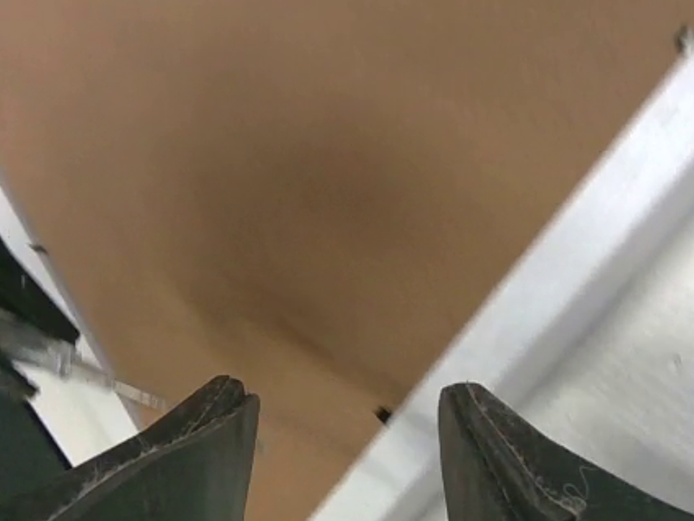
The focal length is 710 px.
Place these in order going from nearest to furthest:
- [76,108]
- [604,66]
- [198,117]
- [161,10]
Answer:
[604,66]
[198,117]
[161,10]
[76,108]

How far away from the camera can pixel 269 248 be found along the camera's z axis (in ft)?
0.82

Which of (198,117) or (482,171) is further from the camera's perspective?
(198,117)

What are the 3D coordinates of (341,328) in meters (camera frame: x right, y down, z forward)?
(-0.002, 0.022, 0.226)

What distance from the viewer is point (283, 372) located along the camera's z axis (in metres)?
0.24

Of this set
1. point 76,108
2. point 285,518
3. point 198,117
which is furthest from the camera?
point 76,108

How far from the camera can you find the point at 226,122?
26.9cm

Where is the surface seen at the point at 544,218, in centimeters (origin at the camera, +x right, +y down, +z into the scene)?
(5.2, -1.1, 18.7)

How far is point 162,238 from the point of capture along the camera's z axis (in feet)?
0.94

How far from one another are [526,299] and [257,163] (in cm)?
11.7

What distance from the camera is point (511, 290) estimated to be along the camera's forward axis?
18.5 centimetres

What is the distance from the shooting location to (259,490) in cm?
24.1

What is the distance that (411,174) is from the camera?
215 mm

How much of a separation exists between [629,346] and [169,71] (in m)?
0.21

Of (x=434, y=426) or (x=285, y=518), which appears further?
(x=285, y=518)

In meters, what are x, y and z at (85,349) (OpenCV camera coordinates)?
(-0.113, 0.039, 0.306)

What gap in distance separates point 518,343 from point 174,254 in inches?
5.97

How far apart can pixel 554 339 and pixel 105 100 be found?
231mm

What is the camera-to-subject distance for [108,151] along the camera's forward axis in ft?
1.04

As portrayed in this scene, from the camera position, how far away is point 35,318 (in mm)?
208

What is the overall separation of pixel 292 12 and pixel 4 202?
0.665 ft

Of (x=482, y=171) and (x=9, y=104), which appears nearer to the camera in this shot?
(x=482, y=171)

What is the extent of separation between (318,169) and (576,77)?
88 millimetres
